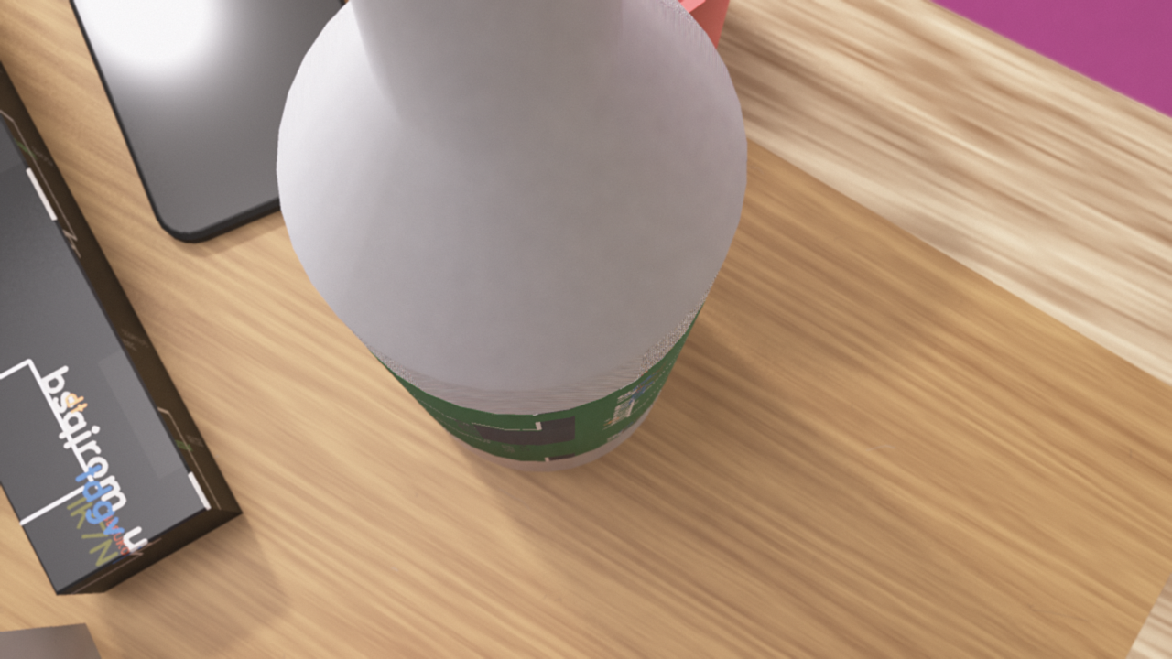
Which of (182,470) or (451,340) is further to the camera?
(182,470)

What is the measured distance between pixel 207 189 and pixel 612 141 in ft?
0.838

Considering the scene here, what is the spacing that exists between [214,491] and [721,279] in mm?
158

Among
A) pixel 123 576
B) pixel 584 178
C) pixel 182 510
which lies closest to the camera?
pixel 584 178

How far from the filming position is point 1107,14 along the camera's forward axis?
129.1 cm

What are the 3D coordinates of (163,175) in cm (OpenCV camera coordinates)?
(-12.5, -4.6, 40.2)

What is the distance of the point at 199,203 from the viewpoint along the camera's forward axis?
1.316ft

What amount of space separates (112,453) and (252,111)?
11.2cm

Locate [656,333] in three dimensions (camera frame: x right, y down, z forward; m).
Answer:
(0.011, 0.001, 0.213)

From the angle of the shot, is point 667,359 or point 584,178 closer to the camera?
point 584,178

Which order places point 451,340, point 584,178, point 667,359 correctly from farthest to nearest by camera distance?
point 667,359, point 451,340, point 584,178

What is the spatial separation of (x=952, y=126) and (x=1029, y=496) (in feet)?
0.373

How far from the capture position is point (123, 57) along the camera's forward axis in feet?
1.341

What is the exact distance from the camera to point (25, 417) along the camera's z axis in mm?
360

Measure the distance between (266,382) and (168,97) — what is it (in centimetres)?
9.1

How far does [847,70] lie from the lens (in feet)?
1.374

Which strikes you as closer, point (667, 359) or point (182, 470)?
point (667, 359)

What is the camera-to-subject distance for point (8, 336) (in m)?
0.364

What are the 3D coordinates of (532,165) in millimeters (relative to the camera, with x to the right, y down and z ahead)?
(-7, -20, 169)

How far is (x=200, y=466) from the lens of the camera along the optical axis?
37.3cm

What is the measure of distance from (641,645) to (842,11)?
0.664 feet

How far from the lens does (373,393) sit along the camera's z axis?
1.312 feet

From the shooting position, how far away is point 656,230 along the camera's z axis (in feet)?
0.639
